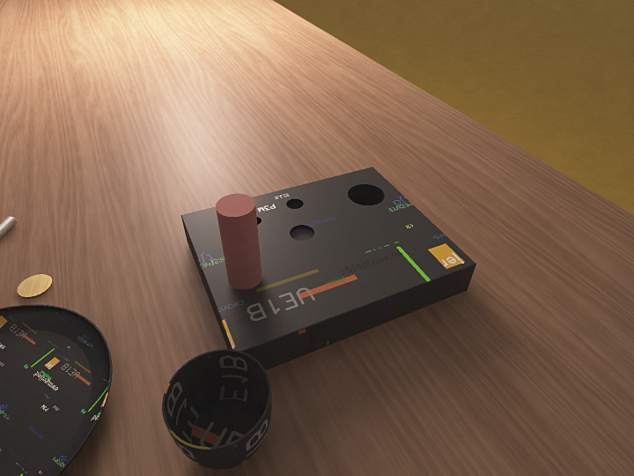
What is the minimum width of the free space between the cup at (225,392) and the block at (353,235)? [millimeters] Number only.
7
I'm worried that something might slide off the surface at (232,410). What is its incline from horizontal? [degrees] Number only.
0
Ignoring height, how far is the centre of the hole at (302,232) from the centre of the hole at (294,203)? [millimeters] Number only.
39
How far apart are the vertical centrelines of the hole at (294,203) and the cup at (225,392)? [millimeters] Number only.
186
